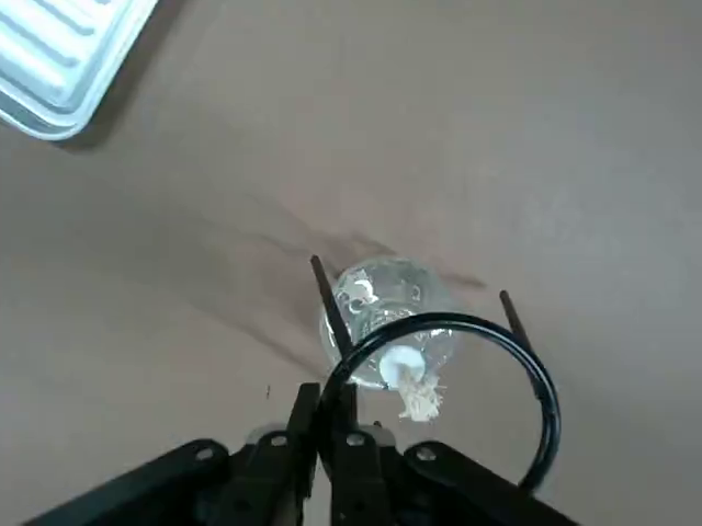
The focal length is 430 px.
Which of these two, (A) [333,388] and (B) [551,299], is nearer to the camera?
(A) [333,388]

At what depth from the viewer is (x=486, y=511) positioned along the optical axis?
0.274 feet

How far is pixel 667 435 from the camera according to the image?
30.7cm

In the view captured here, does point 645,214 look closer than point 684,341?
Yes

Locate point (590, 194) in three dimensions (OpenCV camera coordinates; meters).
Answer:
(0.149, -0.047, 0.265)

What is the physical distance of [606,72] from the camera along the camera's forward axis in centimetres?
24.8

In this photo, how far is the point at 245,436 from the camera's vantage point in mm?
302

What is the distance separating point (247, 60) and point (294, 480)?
0.227 metres

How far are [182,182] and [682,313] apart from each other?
1.110ft

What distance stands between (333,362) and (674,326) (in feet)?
0.761

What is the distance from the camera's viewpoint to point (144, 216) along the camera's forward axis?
264 millimetres

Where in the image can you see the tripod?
[553,422]

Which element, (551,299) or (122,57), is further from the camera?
(551,299)

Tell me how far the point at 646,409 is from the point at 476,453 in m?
0.125

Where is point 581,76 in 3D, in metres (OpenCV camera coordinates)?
(0.135, -0.114, 0.248)

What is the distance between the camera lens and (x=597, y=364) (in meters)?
0.293

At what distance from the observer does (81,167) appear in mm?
256

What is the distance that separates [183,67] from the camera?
0.244m
